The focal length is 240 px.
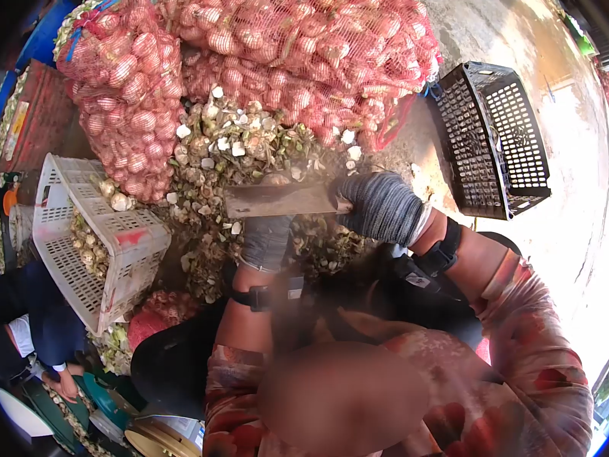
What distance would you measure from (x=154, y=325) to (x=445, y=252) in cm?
72.7

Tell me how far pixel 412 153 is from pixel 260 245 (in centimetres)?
56.1

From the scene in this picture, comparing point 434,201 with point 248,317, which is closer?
point 248,317

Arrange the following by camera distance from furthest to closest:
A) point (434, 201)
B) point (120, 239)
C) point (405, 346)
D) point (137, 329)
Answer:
1. point (434, 201)
2. point (137, 329)
3. point (120, 239)
4. point (405, 346)

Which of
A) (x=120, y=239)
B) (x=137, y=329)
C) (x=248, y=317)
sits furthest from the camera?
(x=137, y=329)

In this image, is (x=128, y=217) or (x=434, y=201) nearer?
(x=128, y=217)

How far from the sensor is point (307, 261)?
61.9 cm

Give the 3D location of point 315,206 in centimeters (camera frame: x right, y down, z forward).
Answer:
(1.4, -2.6, 28.1)

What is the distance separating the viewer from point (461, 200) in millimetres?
617

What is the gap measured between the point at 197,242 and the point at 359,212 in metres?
0.544

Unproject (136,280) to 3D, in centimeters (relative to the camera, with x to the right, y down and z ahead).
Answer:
(-51.7, 15.5, 57.2)

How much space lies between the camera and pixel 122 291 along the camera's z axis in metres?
0.510

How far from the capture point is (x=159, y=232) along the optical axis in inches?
24.65

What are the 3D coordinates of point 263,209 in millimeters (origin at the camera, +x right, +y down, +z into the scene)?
(-46, -21, 259)

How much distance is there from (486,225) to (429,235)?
618 mm

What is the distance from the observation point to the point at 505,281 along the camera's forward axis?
0.202 m

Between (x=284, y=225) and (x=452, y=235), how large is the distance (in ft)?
0.694

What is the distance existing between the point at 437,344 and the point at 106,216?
29.80 inches

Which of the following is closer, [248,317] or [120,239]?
[248,317]

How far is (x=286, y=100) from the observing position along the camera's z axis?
0.494 m

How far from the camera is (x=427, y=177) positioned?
63.2 cm

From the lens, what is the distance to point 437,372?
0.561 feet

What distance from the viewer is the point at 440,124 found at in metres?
0.590
